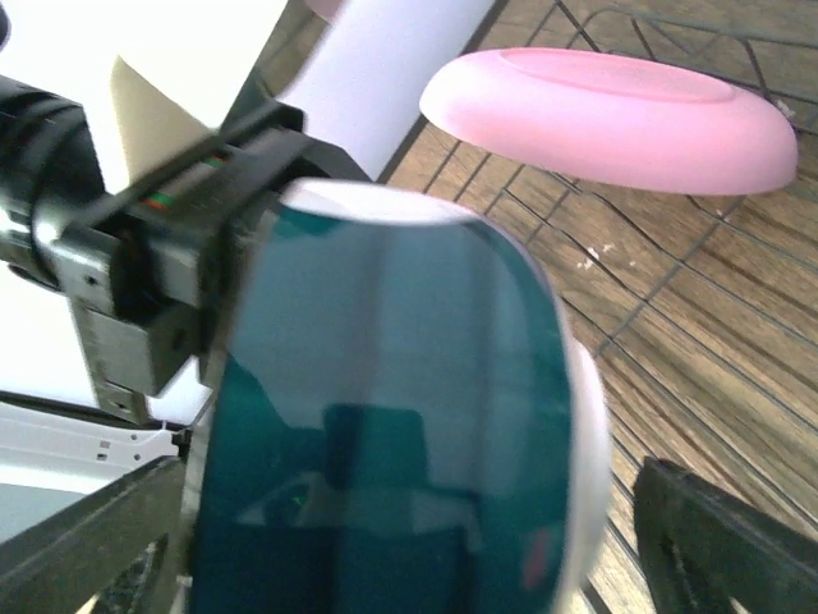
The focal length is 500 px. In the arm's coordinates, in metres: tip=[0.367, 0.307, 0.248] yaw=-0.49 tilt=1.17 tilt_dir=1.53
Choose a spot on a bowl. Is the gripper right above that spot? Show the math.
Bowl: at (396, 435)
Spot straight below the gripper: (769, 559)
Offset right in the image: about 0.019 m, after correcting for the viewing angle (in raw pixels, the point is left of the landing spot)
Offset up in the image: about 0.001 m
Image right, in the arm's axes = (cos(yaw), sin(yaw)) = (cos(-0.49), sin(-0.49)) = (0.882, -0.471)
Image up, in the arm's axes = (-sin(yaw), cos(yaw)) = (0.471, 0.882)
Move = offset right * image right + offset up * image up = 0.019 * (0.882, -0.471) + 0.001 * (0.471, 0.882) = (0.017, -0.008) m
New position = tip + move = (0.367, 0.307) + (0.017, -0.008) = (0.384, 0.299) m
Distance to move = sqrt(0.017^2 + (-0.008)^2) = 0.019 m
Lined up (within 0.02 m)? 0.019 < 0.02, so yes
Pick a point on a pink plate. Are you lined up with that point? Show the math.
Pink plate: at (601, 115)
Spot straight below the gripper: (769, 559)
Offset right in the image: about 0.029 m, after correcting for the viewing angle (in raw pixels, the point is left of the landing spot)
Offset up in the image: about 0.152 m
Image right, in the arm's axes = (cos(yaw), sin(yaw)) = (cos(-0.49), sin(-0.49)) = (0.882, -0.471)
Image up, in the arm's axes = (-sin(yaw), cos(yaw)) = (0.471, 0.882)
Move = offset right * image right + offset up * image up = 0.029 * (0.882, -0.471) + 0.152 * (0.471, 0.882) = (0.097, 0.120) m
New position = tip + move = (0.367, 0.307) + (0.097, 0.120) = (0.464, 0.427) m
Distance to move = sqrt(0.097^2 + 0.120^2) = 0.154 m
Lined up (within 0.02 m)? 0.154 >= 0.02, so no
